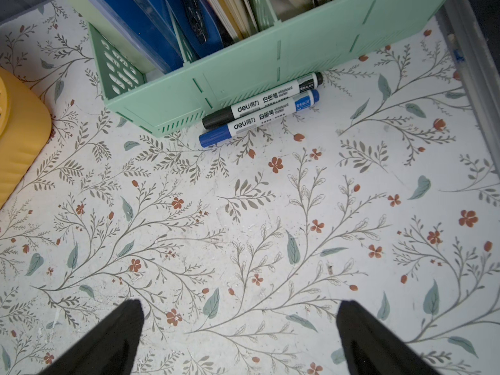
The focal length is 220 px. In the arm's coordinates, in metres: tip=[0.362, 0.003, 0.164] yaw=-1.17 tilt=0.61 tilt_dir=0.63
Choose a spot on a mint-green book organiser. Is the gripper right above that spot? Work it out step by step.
Mint-green book organiser: at (306, 44)
Spot straight below the gripper: (264, 254)
Offset right in the picture ~ 0.043 m
Offset up in the picture ~ 0.189 m
Picture right, in the arm's axes = (cos(yaw), sin(yaw)) = (cos(-1.17), sin(-1.17)) = (0.390, -0.921)
Picture up, in the arm's axes = (-sin(yaw), cos(yaw)) = (0.921, 0.390)
Move = offset right * picture right + offset up * picture up = 0.043 * (0.390, -0.921) + 0.189 * (0.921, 0.390) = (0.191, 0.034) m
Target = tip + move = (0.362, 0.003) + (0.191, 0.034) = (0.553, 0.037) m
Distance to move = sqrt(0.191**2 + 0.034**2) = 0.194 m
Lined up (within 0.02 m)? 0.194 >= 0.02, so no
